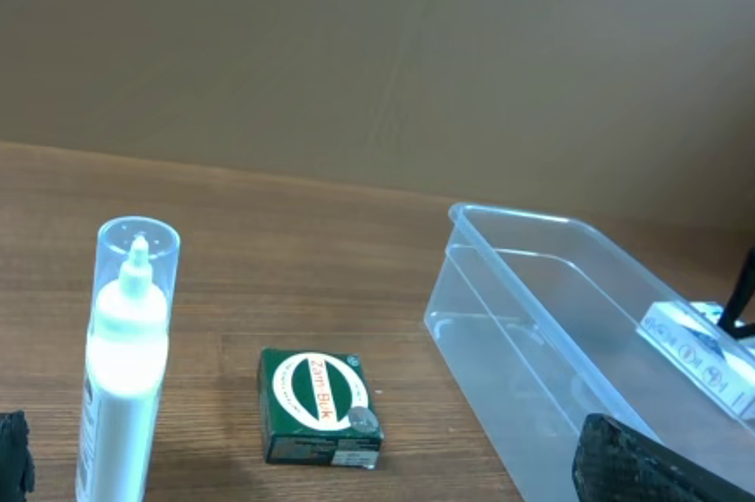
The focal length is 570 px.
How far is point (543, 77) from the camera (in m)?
0.636
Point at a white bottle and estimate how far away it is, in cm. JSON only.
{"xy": [140, 243], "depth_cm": 20.7}
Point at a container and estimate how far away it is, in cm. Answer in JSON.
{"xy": [574, 283], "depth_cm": 44.7}
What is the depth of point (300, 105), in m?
0.594
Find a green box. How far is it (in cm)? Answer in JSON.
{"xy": [323, 431], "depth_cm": 29.9}
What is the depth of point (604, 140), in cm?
70.2
